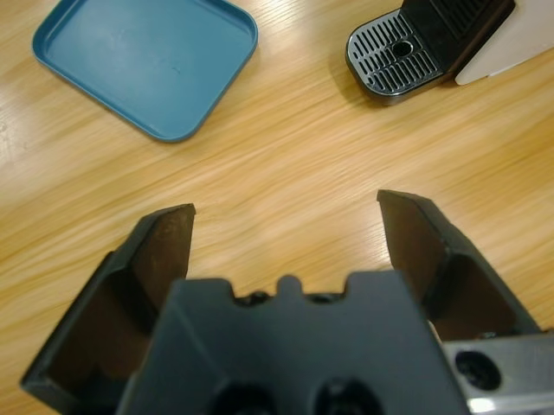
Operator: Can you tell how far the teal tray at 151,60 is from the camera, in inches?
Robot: 11.1 inches
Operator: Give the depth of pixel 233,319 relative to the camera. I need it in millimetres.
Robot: 51 millimetres
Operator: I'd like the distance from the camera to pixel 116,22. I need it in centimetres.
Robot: 28.9 centimetres
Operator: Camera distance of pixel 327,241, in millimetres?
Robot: 256 millimetres
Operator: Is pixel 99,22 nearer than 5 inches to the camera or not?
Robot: no
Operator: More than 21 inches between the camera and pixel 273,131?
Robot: no
